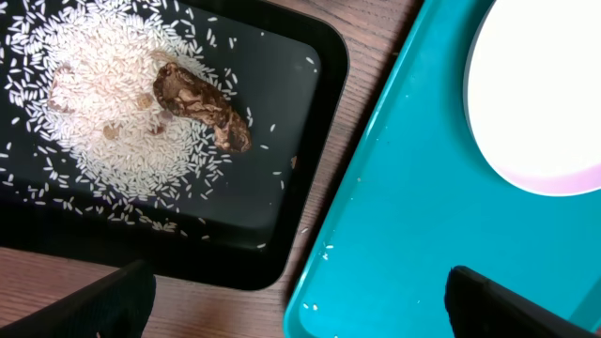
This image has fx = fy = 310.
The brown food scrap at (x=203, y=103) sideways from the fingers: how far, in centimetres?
left 6.1cm
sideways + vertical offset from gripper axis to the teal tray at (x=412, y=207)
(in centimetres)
right 9.3cm; down 6.7cm
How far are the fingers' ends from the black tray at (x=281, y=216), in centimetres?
14.8cm
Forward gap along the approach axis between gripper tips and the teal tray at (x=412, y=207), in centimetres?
14.4cm
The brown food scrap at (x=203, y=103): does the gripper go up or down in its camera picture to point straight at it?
up
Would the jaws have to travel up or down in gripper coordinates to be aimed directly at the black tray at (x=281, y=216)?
down
